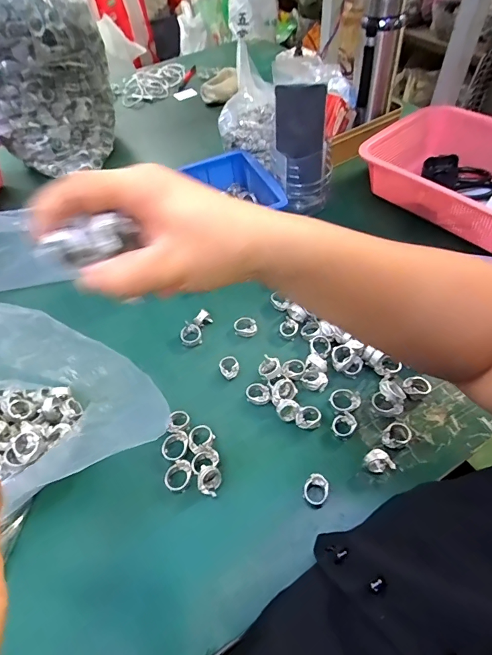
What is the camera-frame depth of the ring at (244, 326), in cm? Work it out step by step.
Edge pixels: (233, 327), (257, 327)
True size parallel to the image plane ≈ 3.2 cm
Apparent size = 257 − 233 = 24 px
Focal length ≈ 390 px
Distance = focal length × true size ÷ apparent size = 390 × 3.2 ÷ 24 = 52.0 cm
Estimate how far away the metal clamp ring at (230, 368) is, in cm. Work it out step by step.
Edge pixels: (229, 355), (229, 380)
True size parallel to the image plane ≈ 3.0 cm
Apparent size = 380 − 355 = 25 px
Distance = focal length × true size ÷ apparent size = 390 × 3.0 ÷ 25 = 46.8 cm
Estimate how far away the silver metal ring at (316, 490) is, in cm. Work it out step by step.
Edge pixels: (316, 473), (316, 508)
True size parallel to the image plane ≈ 3.5 cm
Apparent size = 508 − 473 = 35 px
Distance = focal length × true size ÷ apparent size = 390 × 3.5 ÷ 35 = 39.0 cm
